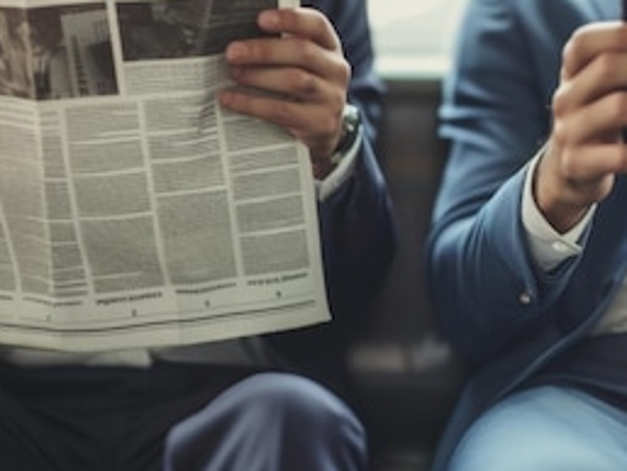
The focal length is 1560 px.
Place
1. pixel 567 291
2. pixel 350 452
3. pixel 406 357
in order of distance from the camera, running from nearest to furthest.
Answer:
1. pixel 350 452
2. pixel 567 291
3. pixel 406 357

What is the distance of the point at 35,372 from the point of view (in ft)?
5.45

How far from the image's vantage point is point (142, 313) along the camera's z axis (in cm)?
150

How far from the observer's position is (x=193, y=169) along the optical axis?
147 cm

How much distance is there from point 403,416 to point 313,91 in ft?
2.25

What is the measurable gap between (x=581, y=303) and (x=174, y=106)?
0.50 m

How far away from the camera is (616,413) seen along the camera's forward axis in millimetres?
1558

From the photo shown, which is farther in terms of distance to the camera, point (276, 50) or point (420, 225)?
point (420, 225)

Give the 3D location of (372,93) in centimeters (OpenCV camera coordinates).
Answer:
(7, -17, 186)

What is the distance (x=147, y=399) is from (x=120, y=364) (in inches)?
2.3

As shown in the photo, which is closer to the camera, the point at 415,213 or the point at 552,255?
the point at 552,255

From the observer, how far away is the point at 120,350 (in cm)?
163

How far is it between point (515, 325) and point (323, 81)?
0.34 m

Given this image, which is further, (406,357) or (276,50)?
(406,357)

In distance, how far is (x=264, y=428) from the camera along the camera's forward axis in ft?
4.21

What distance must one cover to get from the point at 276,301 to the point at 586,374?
14.1 inches

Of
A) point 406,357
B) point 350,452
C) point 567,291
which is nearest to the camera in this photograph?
point 350,452

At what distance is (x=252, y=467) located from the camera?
4.19 feet

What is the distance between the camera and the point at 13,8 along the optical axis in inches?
56.4

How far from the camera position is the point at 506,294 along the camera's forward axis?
5.07 feet

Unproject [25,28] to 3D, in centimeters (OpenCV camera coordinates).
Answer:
(-26, -19, 144)

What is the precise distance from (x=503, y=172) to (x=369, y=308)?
0.37 metres

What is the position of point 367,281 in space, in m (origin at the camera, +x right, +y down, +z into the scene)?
(0.06, 0.05, 1.71)
